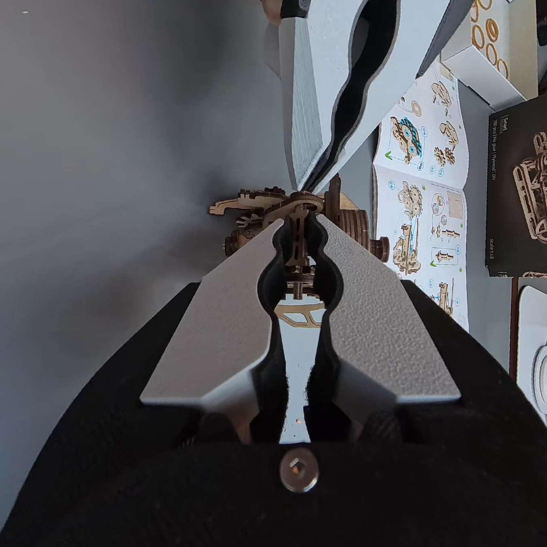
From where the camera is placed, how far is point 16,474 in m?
0.146

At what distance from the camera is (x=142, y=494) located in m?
0.053

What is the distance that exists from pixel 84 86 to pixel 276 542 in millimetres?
183

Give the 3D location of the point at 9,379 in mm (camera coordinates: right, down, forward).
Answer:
(-102, 40, 144)

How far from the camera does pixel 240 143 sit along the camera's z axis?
0.192 metres

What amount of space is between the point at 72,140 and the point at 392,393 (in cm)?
16.4

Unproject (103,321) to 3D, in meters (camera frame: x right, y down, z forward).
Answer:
(-0.076, 0.020, 0.160)

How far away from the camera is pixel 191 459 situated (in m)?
0.056

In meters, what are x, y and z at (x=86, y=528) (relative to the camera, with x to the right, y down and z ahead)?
(-0.025, 0.034, 0.051)

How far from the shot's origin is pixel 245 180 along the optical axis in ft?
0.636

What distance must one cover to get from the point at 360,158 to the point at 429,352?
20.8cm

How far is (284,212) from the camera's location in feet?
0.480

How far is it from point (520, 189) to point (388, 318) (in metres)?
0.353

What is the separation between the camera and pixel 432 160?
0.284 metres

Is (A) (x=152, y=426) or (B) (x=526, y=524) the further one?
(A) (x=152, y=426)

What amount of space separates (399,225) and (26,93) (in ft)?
0.809

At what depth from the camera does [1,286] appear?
0.462 ft

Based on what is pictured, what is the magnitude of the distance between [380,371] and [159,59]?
184mm

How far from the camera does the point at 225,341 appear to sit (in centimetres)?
7.9
